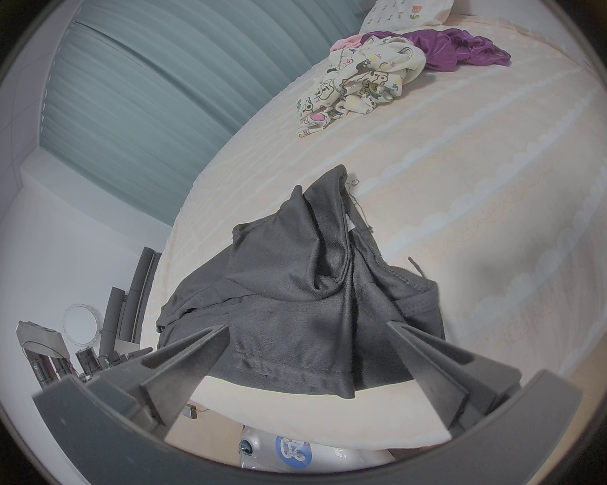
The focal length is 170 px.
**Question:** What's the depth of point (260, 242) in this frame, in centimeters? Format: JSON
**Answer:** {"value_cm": 23.0}

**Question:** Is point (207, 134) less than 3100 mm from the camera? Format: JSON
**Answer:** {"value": true}

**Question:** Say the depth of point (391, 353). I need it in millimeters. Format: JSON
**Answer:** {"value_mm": 92}

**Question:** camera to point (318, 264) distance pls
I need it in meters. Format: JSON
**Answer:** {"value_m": 0.153}

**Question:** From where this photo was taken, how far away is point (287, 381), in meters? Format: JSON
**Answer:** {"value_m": 0.121}

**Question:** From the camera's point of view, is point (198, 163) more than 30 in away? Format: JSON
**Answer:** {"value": true}

